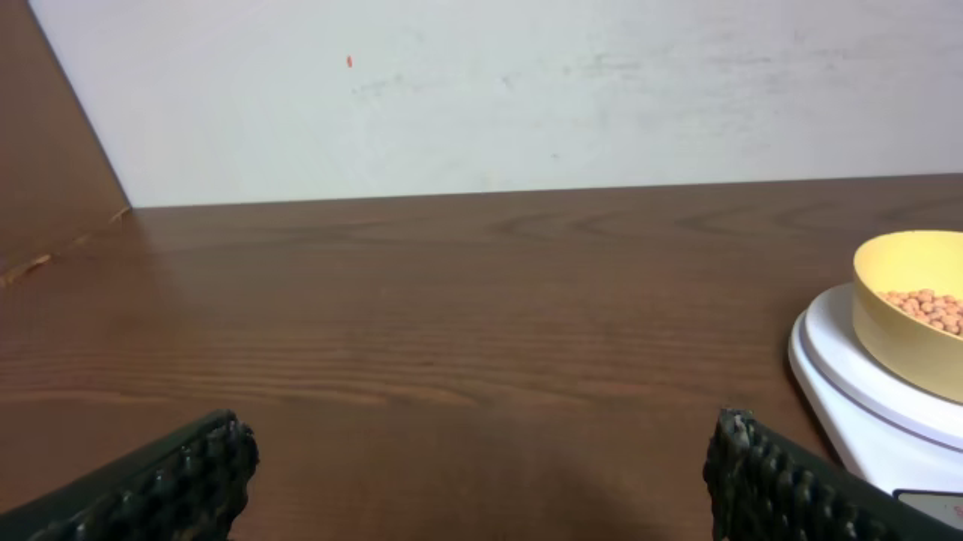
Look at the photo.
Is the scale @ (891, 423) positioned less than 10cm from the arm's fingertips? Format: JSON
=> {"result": false}
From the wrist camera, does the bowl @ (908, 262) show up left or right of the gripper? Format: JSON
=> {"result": "right"}
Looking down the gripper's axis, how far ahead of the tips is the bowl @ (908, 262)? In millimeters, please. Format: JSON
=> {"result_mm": 201}
